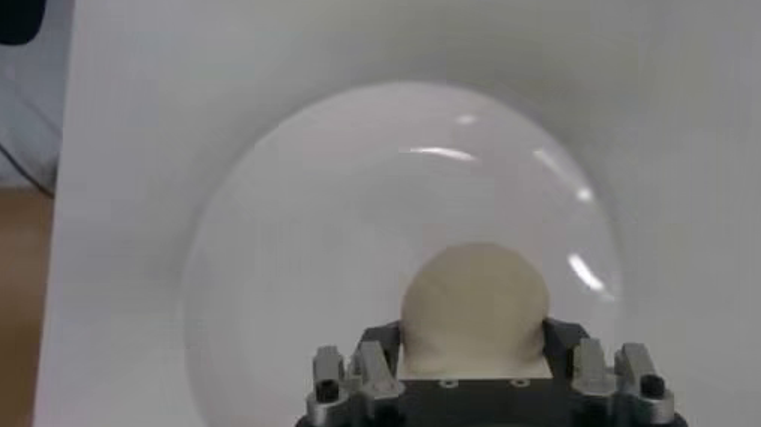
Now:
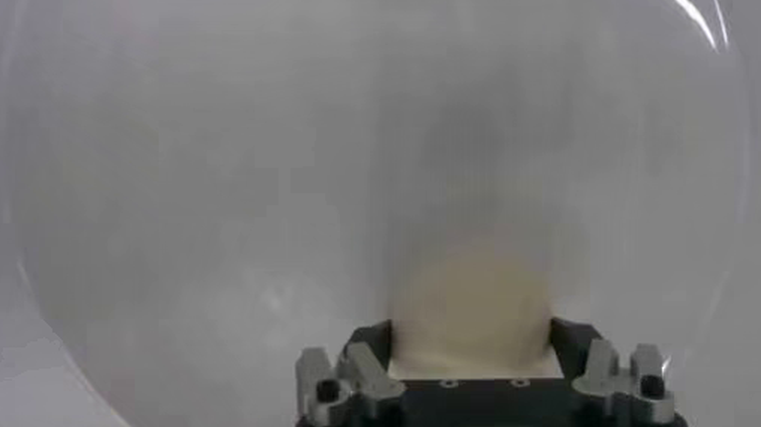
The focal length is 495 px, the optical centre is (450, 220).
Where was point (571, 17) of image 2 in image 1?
[515, 225]
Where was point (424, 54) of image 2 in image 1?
[425, 240]
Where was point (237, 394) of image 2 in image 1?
out of view
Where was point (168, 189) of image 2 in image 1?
[265, 307]
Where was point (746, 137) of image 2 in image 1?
[618, 306]
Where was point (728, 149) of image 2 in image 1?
[606, 313]
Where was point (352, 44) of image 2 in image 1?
[384, 231]
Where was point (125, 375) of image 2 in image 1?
[221, 418]
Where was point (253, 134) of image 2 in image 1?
[319, 278]
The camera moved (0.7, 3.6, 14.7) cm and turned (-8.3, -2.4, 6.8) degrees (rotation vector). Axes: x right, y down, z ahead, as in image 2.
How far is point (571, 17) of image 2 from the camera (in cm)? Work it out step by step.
Match in image 1: (515, 225)
Lens distortion: small
With the camera's turn undone = (515, 225) rotated by (8.3, 2.4, -6.8) degrees = (533, 144)
Disparity in y = 144 − 17 = 127 px
Pixels from centre = 144 − 220 = -76 px
Depth = (focal length × move down − pixels from centre × move ahead) / disparity = (495 × 3.6 − (-76) × 14.7) / 127 = (1782 − (-1117.2)) / 127 = 2899.2 / 127 = 22.8 cm
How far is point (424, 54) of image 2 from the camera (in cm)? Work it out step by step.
Match in image 1: (425, 240)
Lens distortion: small
With the camera's turn undone = (425, 240) rotated by (8.3, 2.4, -6.8) degrees = (444, 170)
Disparity in y = 170 − 54 = 116 px
Pixels from centre = 170 − 220 = -50 px
Depth = (focal length × move down − pixels from centre × move ahead) / disparity = (495 × 3.6 − (-50) × 14.7) / 116 = (1782 − (-735)) / 116 = 2517 / 116 = 21.7 cm
